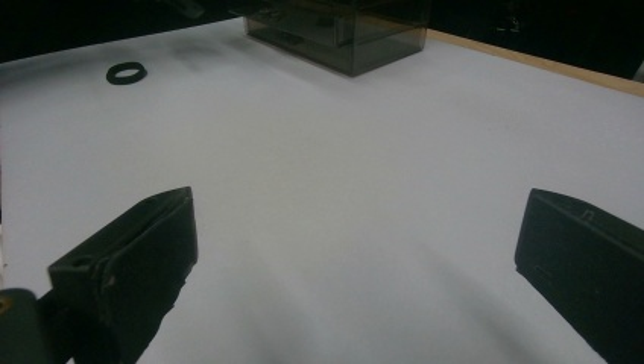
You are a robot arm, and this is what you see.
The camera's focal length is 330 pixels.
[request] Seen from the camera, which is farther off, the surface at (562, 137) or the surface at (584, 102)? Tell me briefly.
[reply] The surface at (584, 102), it's more distant.
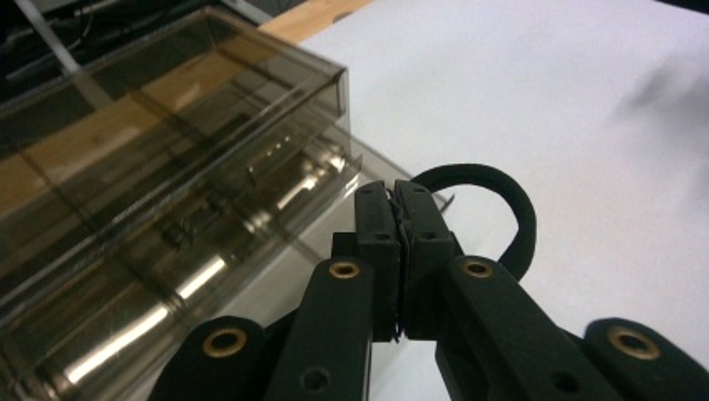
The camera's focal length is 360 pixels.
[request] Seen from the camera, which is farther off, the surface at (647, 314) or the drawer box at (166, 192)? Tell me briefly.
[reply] The surface at (647, 314), it's more distant.
